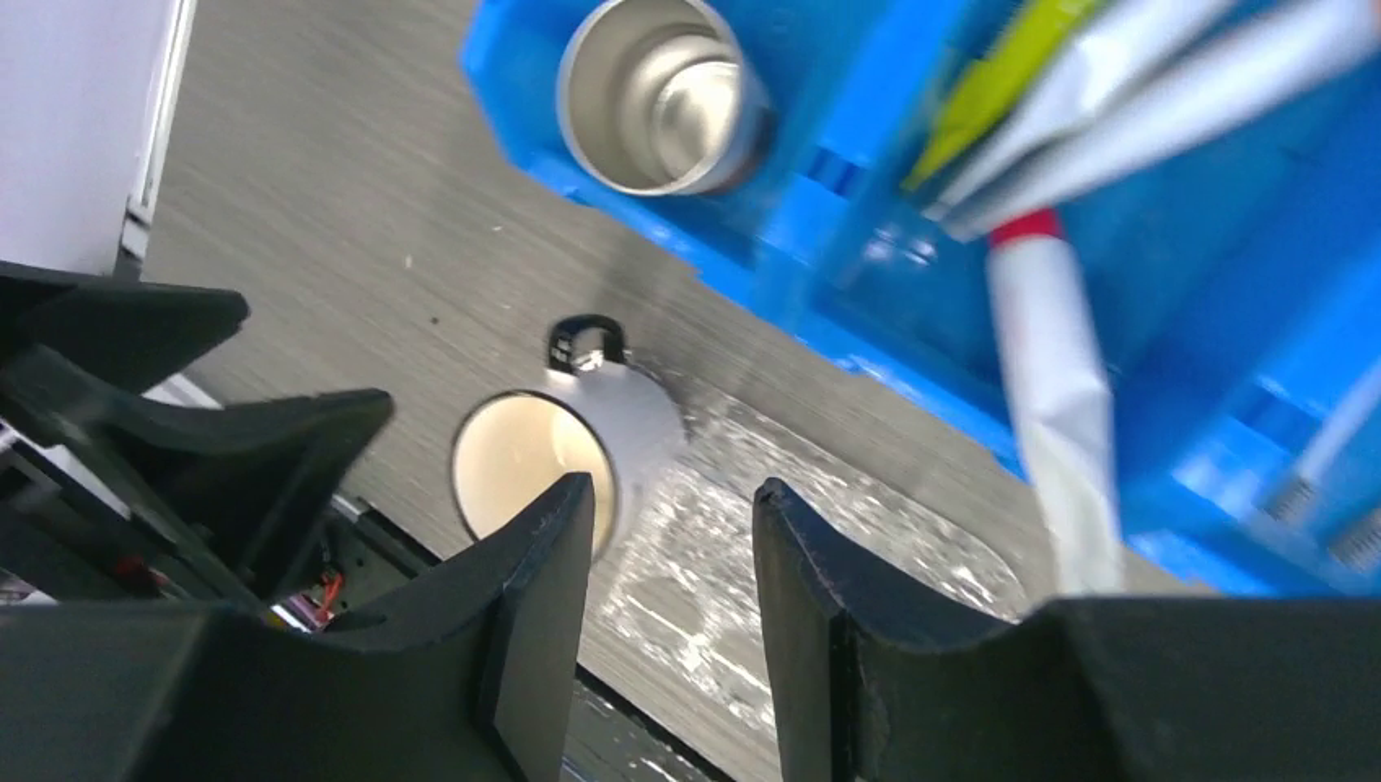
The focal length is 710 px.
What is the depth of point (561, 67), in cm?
30.9
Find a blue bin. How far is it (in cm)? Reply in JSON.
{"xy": [1230, 240], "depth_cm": 28.6}
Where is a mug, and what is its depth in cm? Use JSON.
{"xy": [591, 422], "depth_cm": 30.3}
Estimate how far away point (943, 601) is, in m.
0.08
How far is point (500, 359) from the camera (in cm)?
42.7
